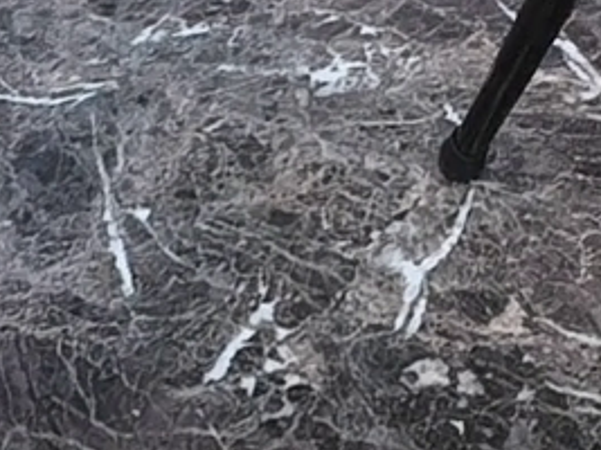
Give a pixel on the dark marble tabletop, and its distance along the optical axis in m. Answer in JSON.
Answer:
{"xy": [127, 187], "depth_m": 0.342}

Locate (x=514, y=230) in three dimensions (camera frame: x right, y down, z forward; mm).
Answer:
(83, 2, 291)

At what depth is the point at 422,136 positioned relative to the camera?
0.328 metres

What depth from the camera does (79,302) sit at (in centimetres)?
30.9

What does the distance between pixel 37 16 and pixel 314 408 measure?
316mm

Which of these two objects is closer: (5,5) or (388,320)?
(388,320)

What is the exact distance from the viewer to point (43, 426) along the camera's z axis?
0.904ft

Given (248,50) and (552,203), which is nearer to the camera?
(552,203)

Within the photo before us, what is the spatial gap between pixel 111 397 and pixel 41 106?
7.18 inches

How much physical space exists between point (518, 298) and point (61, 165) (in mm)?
220

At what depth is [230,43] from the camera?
0.391m

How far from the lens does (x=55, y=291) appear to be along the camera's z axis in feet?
1.032

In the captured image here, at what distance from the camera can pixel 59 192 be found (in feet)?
1.147

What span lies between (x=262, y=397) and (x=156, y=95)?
17.7cm

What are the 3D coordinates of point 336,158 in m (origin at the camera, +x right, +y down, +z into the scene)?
(0.015, -0.028, 0.329)

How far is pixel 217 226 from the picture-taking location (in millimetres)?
319

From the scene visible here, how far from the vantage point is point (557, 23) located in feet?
0.649
